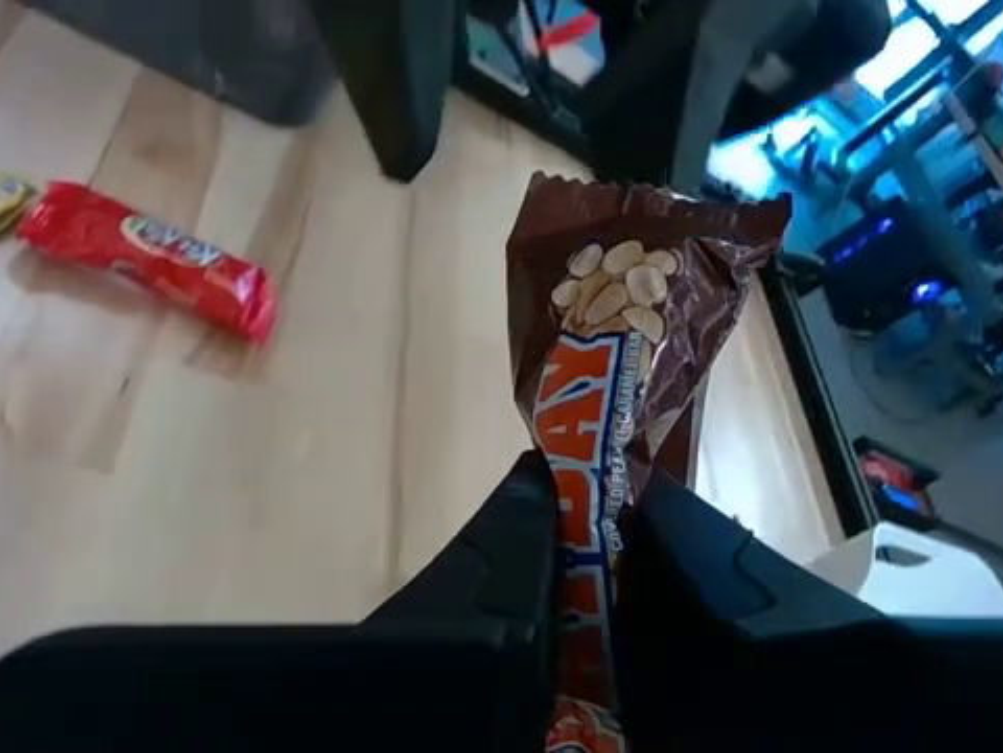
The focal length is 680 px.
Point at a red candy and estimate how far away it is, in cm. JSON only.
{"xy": [80, 226], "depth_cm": 23.5}
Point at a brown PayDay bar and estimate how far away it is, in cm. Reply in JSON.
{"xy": [632, 260], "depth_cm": 9.7}
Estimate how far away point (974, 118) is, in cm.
324.3
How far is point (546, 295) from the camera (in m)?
0.098
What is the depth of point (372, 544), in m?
0.259
